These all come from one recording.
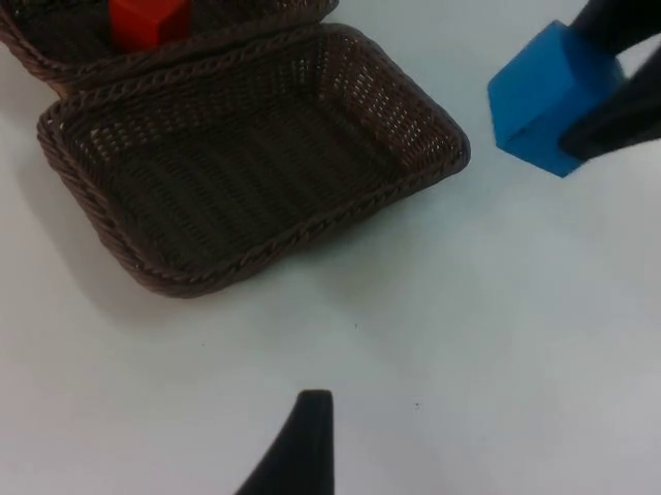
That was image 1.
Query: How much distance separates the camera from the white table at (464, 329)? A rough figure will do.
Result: 48 cm
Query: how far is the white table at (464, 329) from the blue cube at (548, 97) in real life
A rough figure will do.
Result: 22 cm
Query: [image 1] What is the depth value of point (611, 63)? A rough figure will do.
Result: 33 cm
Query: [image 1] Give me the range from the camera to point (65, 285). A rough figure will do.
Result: 44 cm
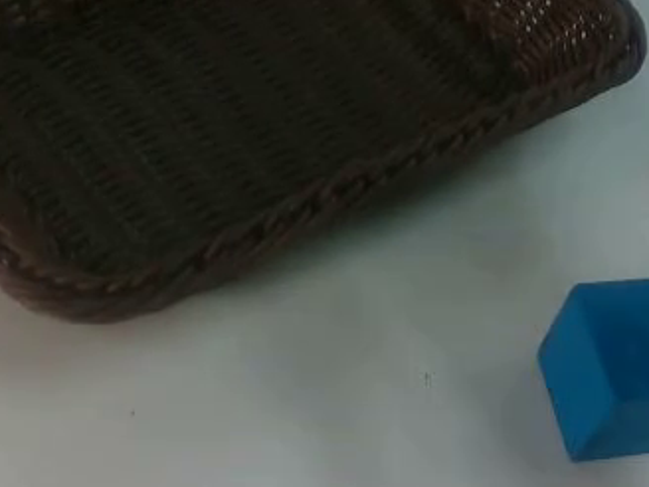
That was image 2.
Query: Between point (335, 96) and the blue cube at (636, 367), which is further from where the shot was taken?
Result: point (335, 96)
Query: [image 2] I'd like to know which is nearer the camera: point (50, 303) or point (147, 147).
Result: point (50, 303)
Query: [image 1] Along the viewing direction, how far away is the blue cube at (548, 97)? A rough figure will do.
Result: 30 cm
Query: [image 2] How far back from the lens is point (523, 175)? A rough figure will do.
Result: 54 cm
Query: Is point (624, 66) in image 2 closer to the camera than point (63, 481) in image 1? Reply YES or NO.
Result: NO
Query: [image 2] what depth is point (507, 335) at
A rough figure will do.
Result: 48 cm
